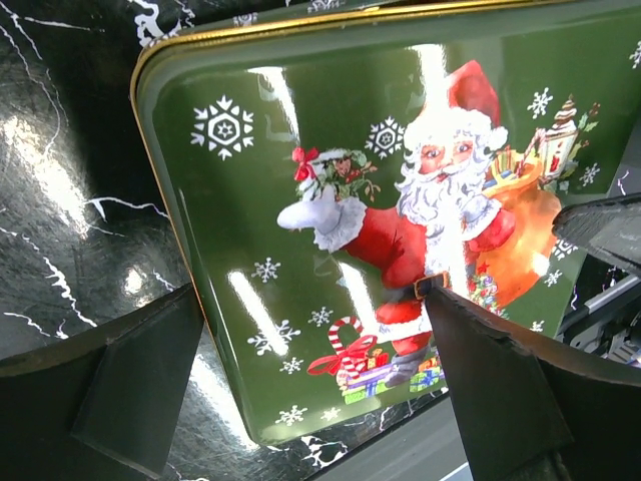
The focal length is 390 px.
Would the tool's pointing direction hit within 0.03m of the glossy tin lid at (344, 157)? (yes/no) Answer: no
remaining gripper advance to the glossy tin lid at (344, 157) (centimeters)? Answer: Around 1.0cm to go.
